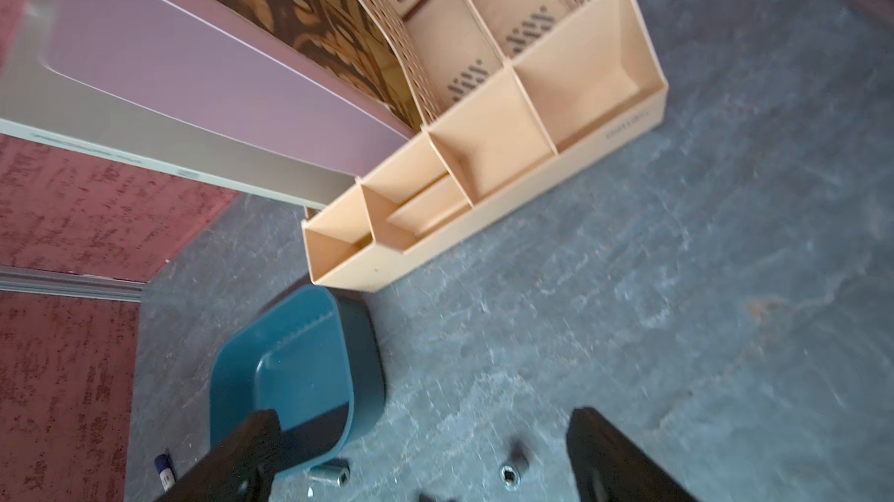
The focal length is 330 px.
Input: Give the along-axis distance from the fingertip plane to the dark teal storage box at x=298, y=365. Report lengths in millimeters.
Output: 262 mm
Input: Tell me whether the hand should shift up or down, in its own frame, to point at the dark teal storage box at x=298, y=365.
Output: down
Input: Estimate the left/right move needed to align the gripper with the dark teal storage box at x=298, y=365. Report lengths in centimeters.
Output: left: 16.1 cm
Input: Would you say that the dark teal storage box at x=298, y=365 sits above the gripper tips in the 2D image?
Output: yes
